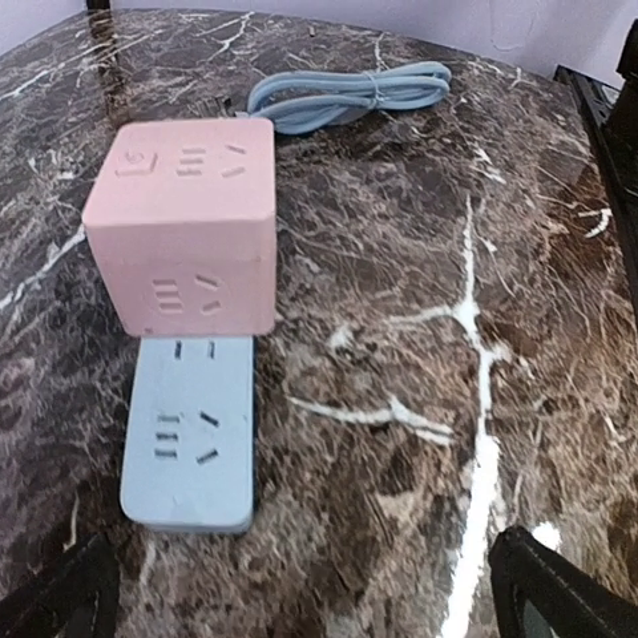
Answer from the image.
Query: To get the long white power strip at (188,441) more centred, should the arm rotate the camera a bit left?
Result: Yes
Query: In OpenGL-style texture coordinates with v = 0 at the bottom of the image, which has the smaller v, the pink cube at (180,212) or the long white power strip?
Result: The long white power strip
